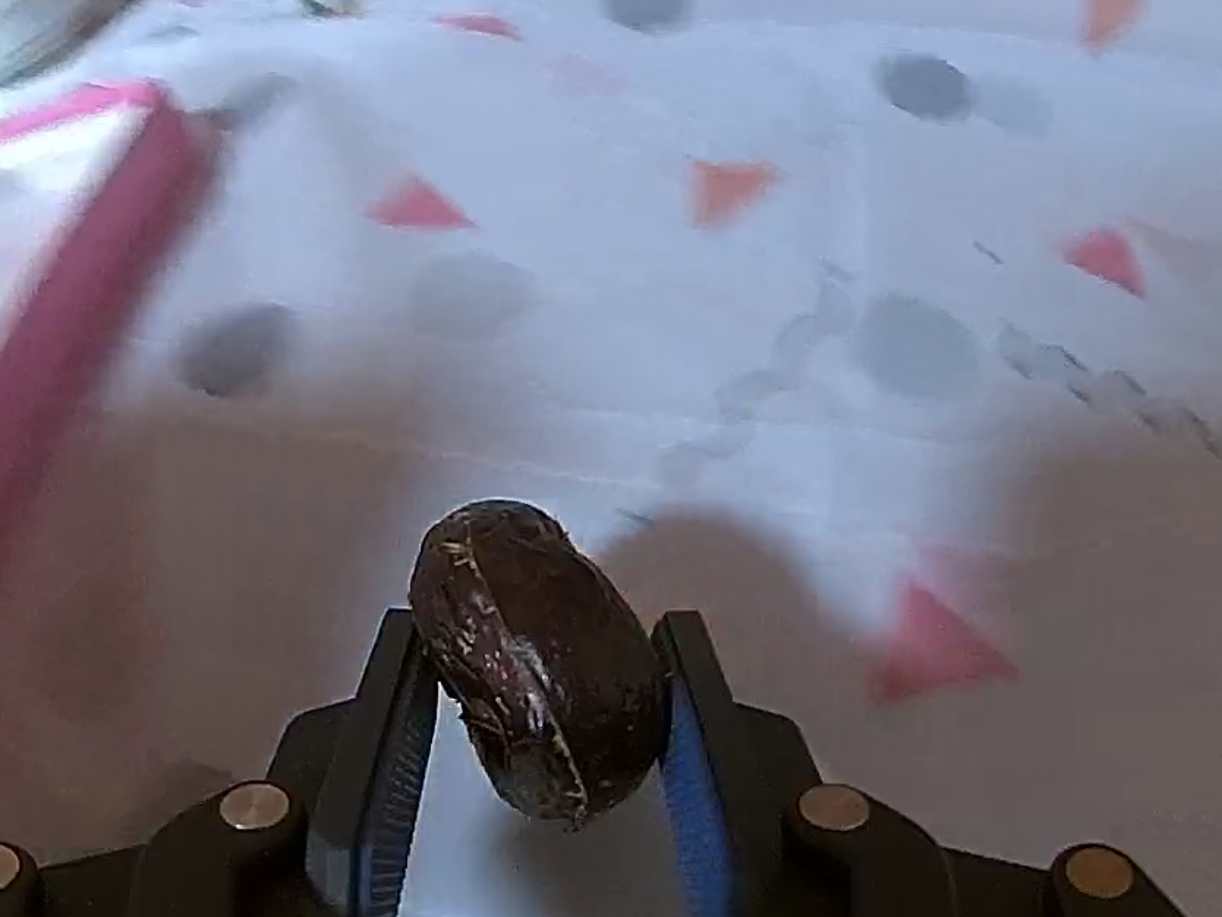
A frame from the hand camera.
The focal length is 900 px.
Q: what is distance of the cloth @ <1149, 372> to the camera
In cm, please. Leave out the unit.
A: 17.3
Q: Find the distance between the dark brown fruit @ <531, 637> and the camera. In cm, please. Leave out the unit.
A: 9.9
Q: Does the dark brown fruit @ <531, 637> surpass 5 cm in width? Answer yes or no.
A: no
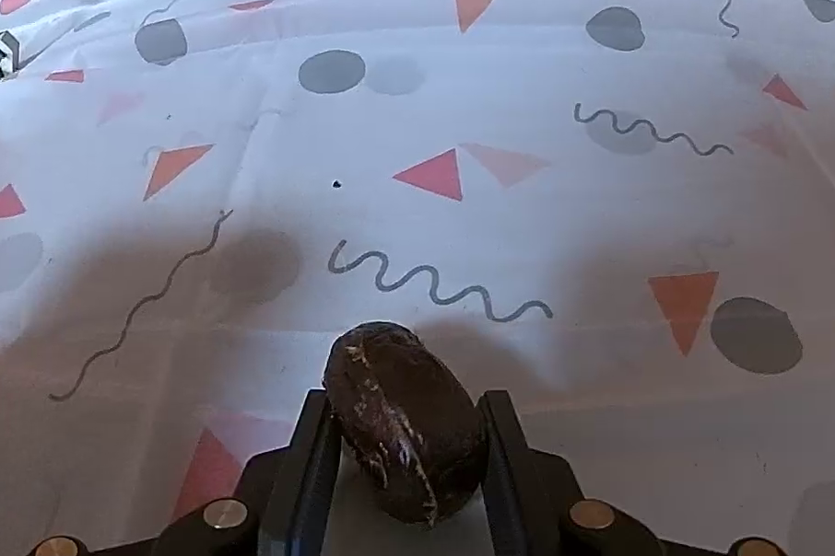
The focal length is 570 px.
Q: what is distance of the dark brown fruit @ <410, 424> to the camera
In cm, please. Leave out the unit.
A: 9.7
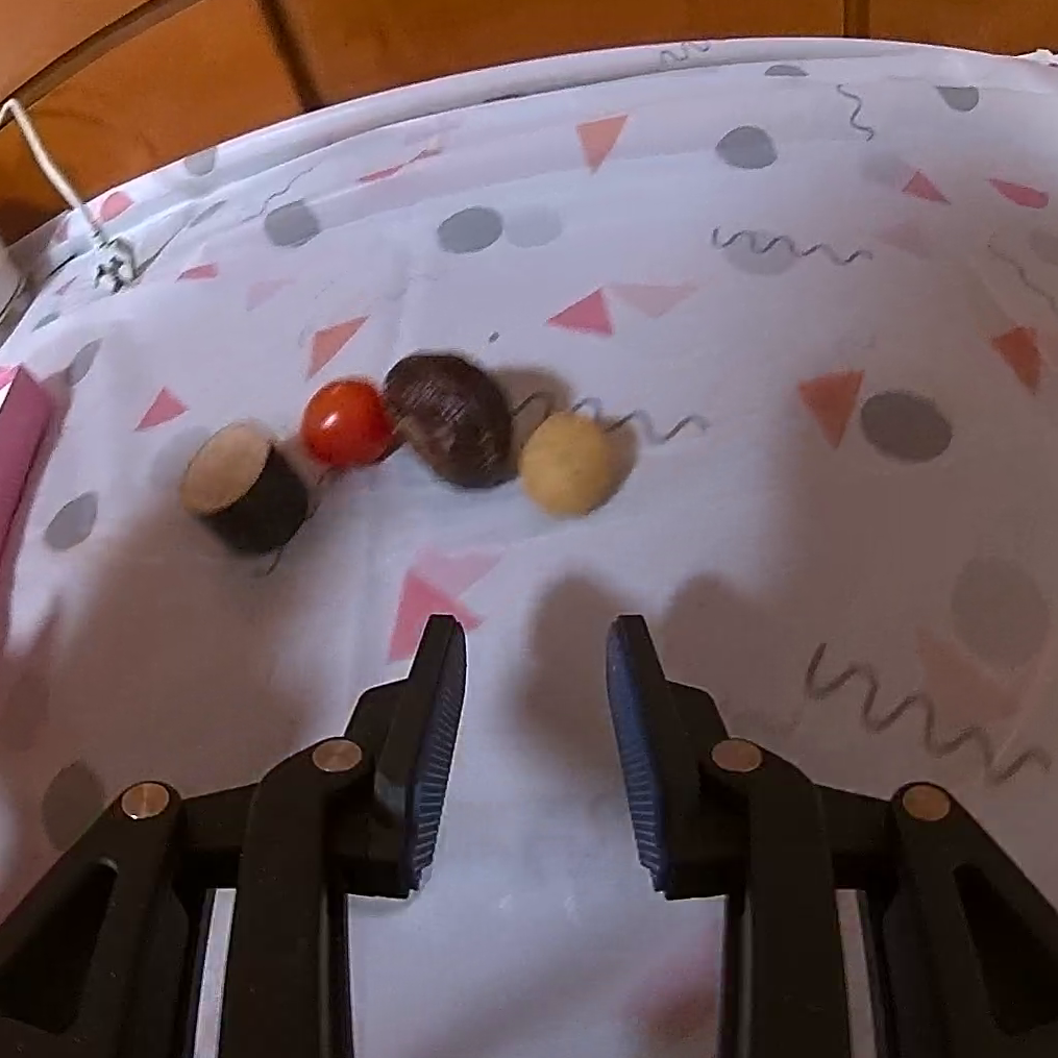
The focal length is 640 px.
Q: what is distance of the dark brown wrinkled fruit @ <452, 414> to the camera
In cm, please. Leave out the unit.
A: 16.9
